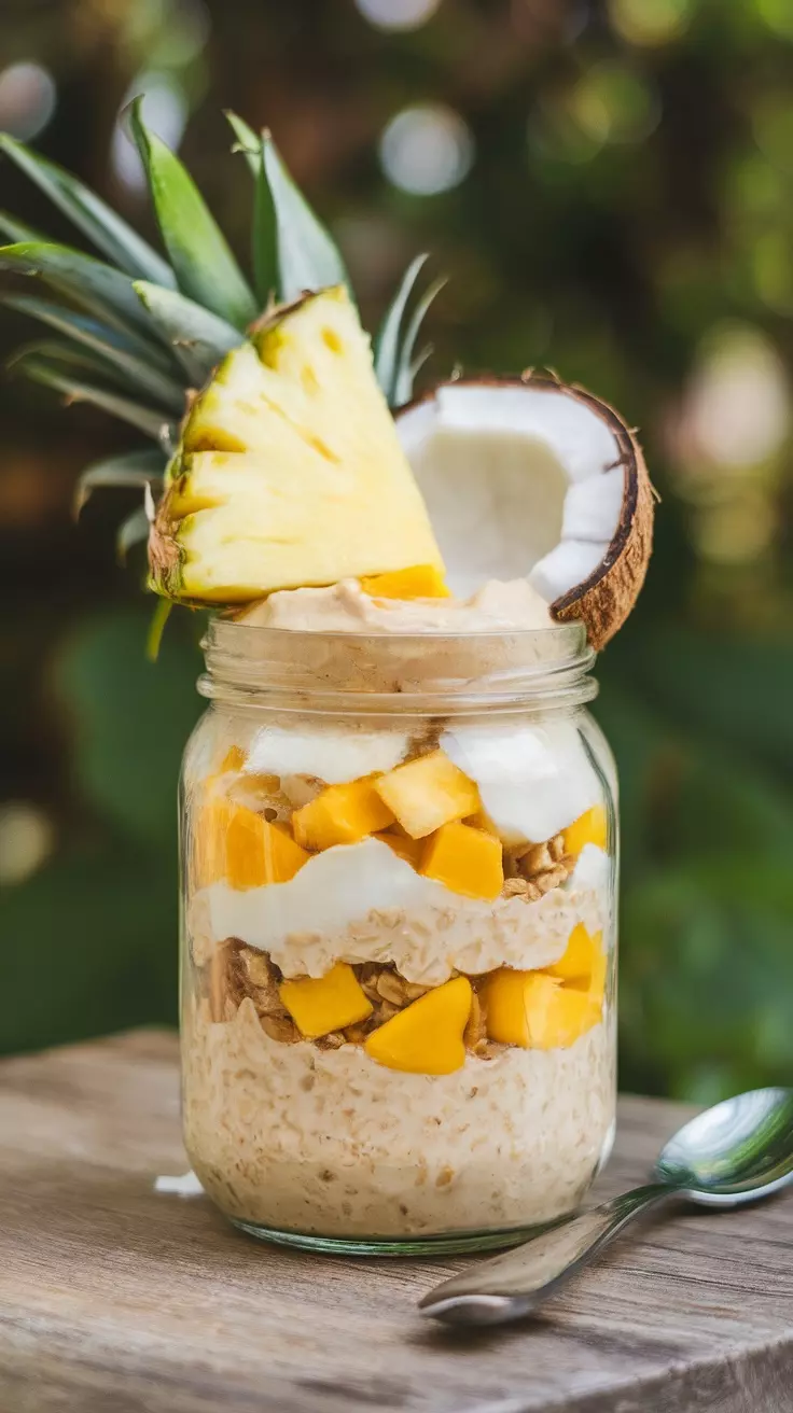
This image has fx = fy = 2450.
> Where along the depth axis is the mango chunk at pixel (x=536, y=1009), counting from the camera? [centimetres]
49.2
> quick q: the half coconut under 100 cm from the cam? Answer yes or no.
yes
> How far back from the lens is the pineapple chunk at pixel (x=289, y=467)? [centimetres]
49.8
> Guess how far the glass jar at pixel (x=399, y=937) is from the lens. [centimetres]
47.8
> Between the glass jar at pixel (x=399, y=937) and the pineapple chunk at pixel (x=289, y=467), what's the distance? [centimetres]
9.8
